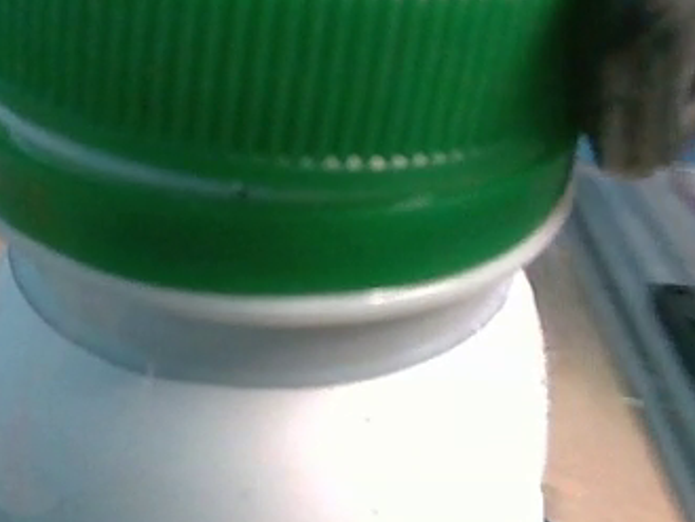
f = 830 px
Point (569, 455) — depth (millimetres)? about 411 mm
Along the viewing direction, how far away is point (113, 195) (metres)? about 0.047 m
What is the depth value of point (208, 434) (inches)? about 2.0 in
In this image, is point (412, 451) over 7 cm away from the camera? nope
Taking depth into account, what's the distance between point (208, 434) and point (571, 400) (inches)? about 16.5 in
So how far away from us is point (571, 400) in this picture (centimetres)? about 44.7 cm
